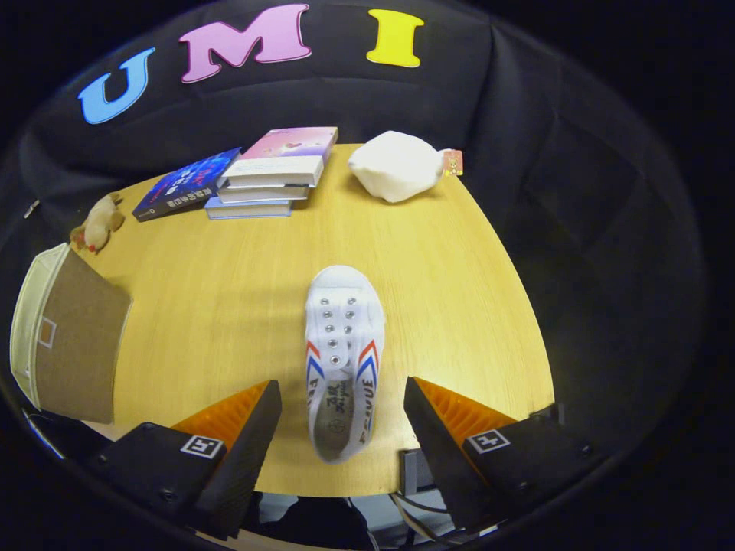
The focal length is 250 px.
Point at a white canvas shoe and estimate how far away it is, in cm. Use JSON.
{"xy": [344, 359], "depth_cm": 23.3}
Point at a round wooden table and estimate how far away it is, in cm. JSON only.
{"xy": [215, 291], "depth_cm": 33.4}
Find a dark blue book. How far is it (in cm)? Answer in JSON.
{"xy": [183, 184], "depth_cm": 41.2}
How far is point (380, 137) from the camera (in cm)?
37.4
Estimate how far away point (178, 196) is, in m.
0.40
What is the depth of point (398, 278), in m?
0.34
